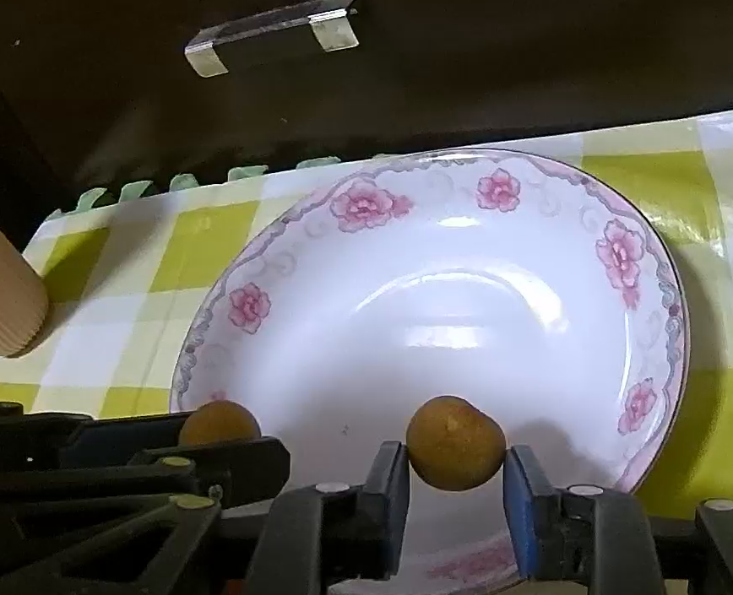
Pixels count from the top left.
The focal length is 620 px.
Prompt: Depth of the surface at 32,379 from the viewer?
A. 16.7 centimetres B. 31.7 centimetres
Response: B. 31.7 centimetres

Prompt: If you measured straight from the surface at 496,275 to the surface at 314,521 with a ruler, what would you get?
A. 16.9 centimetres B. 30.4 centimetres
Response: A. 16.9 centimetres

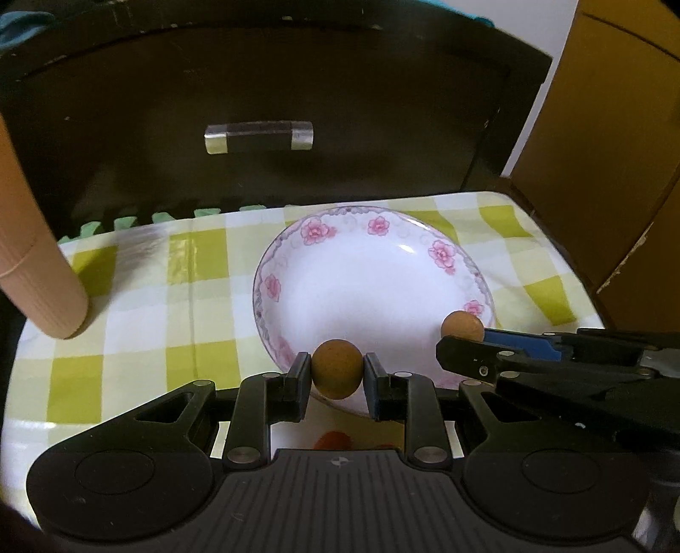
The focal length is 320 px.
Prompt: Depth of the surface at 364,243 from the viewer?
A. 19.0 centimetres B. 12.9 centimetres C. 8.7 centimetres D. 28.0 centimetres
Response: D. 28.0 centimetres

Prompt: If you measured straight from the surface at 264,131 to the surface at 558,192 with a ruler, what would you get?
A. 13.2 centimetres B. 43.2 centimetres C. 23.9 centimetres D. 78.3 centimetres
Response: D. 78.3 centimetres

